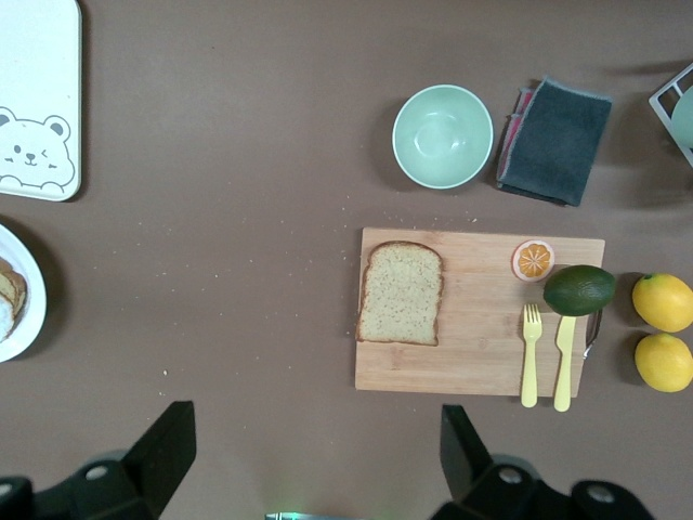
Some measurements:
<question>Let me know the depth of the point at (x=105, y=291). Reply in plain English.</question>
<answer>The point at (x=105, y=291) lies at roughly 600 mm from the camera.</answer>
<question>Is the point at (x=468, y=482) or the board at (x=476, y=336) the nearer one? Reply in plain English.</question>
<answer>Looking at the point at (x=468, y=482) and the board at (x=476, y=336), the camera sits closer to the point at (x=468, y=482).</answer>
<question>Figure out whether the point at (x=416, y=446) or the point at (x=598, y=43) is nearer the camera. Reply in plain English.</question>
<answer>Between the point at (x=598, y=43) and the point at (x=416, y=446), the one more in the foreground is the point at (x=598, y=43).</answer>
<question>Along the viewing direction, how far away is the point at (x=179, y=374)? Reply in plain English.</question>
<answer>The point at (x=179, y=374) is at a depth of 625 mm.</answer>
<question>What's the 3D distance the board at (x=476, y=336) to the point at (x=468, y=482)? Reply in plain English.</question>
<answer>The 3D distance between the board at (x=476, y=336) and the point at (x=468, y=482) comes to 500 mm.</answer>
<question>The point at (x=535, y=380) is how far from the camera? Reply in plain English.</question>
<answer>The estimated depth of the point at (x=535, y=380) from the camera is 599 mm.</answer>
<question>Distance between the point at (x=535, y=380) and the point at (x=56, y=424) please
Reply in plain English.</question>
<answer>The point at (x=535, y=380) and the point at (x=56, y=424) sit about 729 mm from each other.</answer>
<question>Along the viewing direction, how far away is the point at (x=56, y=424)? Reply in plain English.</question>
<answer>From the lens, the point at (x=56, y=424) is about 646 mm away.</answer>
